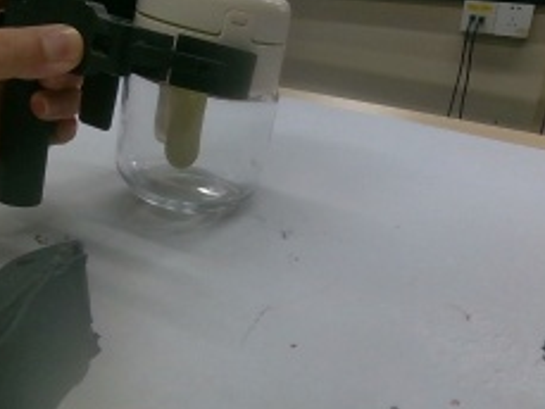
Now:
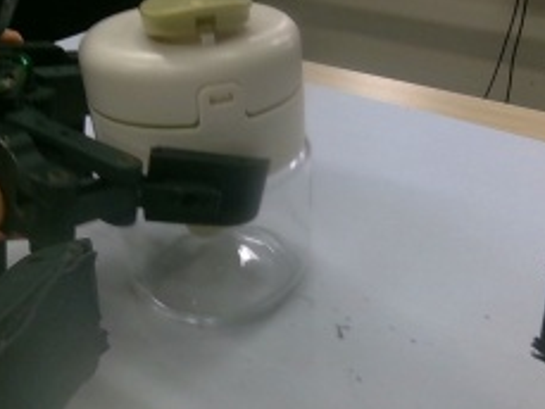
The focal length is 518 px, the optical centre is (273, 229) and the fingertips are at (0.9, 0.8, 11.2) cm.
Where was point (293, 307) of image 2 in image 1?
[248, 219]
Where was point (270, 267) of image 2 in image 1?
[224, 180]
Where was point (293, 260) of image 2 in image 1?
[247, 182]
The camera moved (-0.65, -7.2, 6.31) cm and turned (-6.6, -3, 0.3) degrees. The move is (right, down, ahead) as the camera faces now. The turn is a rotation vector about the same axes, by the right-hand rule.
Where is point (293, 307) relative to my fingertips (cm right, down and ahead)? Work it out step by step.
Same point in image 1: (248, 219)
Lens distortion: small
Corrected for the turn = (248, 219) rotated by (6.6, 3, -0.3) degrees = (275, 159)
Parallax in y = 159 − 307 = -148 px
Pixels from centre = 159 − 229 = -70 px
Depth = (focal length × move down − pixels from centre × move ahead) ÷ parallax = (518 × (-7.2) − (-70) × 6.31) ÷ (-148) = (-3729.6 − (-441.7)) ÷ (-148) = -3287.9 ÷ (-148) = 22.2 cm
Right of the camera = (x − centre x) × depth ÷ focal length = (293 − 273) × 22.2 ÷ 518 = 0.9 cm
Down from the camera = (y − centre y) × depth ÷ focal length = (307 − 229) × 22.2 ÷ 518 = 3.3 cm
Offset = (right, down, depth) − fingertips = (0.9, 3.3, 22.2) − (0.9, 0.8, 11.2) = (0.0, 2.5, 11.0) cm
Is that point where the fingertips would close? no
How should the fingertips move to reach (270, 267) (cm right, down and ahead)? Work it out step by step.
Same point in image 1: (224, 180)
Lens distortion: small
Corrected for the turn = (224, 180) rotated by (6.6, 3, -0.3) degrees = (250, 119)
Parallax in y = 119 − 267 = -148 px
Pixels from centre = 119 − 229 = -110 px
Depth = (focal length × move down − pixels from centre × move ahead) ÷ parallax = (518 × (-7.2) − (-110) × 6.31) ÷ (-148) = (-3729.6 − (-694.1)) ÷ (-148) = -3035.5 ÷ (-148) = 20.5 cm
Right of the camera = (x − centre x) × depth ÷ focal length = (270 − 273) × 20.5 ÷ 518 = -0.1 cm
Down from the camera = (y − centre y) × depth ÷ focal length = (267 − 229) × 20.5 ÷ 518 = 1.5 cm
Offset = (right, down, depth) − fingertips = (-0.1, 1.5, 20.5) − (0.9, 0.8, 11.2) = (-1.0, 0.7, 9.3) cm
Is that point where the fingertips would close? no
